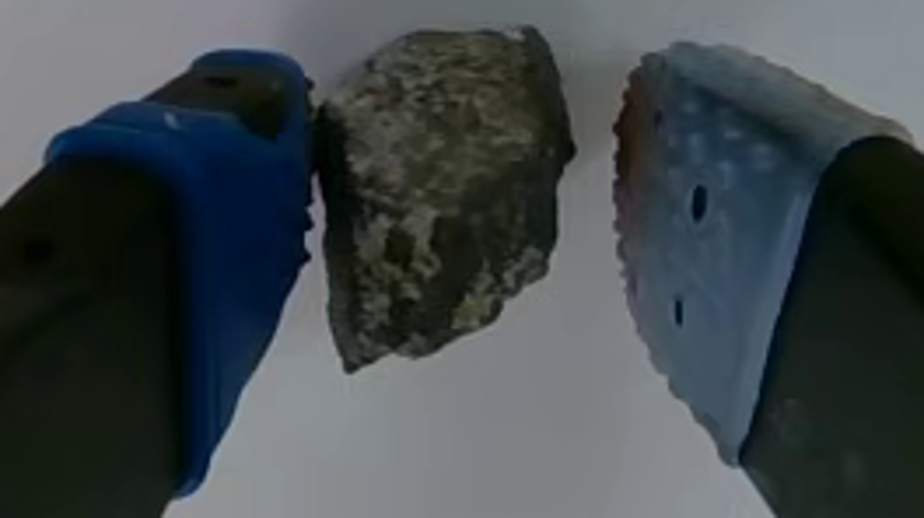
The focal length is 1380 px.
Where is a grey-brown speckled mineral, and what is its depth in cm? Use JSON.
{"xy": [446, 138], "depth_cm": 12.3}
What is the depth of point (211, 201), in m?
0.111
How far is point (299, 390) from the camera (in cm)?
13.6
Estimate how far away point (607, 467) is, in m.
0.140
